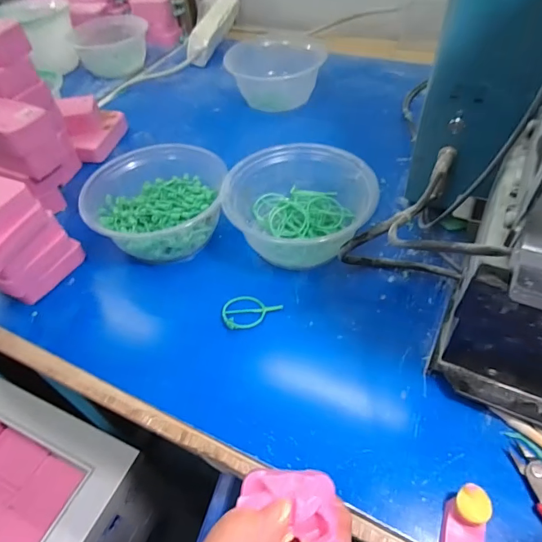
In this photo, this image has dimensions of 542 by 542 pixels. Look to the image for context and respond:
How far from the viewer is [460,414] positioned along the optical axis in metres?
0.285

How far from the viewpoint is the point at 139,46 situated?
2.297 feet

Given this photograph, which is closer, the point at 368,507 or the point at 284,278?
the point at 368,507

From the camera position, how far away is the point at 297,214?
39.8cm

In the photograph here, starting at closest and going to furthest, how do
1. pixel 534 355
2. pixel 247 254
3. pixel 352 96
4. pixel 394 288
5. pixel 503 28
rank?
pixel 534 355 → pixel 503 28 → pixel 394 288 → pixel 247 254 → pixel 352 96

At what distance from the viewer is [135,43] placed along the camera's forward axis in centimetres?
69.6

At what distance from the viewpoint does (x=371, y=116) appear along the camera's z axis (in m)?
0.558

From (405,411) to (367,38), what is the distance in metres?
0.605

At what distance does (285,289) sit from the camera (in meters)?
0.370

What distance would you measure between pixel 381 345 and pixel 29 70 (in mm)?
437

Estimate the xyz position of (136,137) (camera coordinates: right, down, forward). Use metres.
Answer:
(-0.183, -0.181, 0.562)

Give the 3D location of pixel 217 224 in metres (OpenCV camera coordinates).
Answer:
(-0.054, -0.046, 0.412)

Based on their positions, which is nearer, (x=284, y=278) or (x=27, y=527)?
(x=284, y=278)

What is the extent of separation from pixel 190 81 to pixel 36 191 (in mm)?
321

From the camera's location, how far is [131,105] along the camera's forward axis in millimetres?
610

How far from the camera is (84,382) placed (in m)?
0.323

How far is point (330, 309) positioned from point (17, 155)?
1.061 feet

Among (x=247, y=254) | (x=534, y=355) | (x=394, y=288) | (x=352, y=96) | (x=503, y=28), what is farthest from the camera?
(x=352, y=96)

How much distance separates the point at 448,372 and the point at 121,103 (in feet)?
1.883

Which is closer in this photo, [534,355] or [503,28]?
[534,355]

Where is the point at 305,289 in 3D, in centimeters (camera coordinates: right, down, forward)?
(3.0, 1.6, 36.9)

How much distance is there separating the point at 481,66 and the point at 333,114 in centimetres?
29.3

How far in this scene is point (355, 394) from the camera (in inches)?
11.89
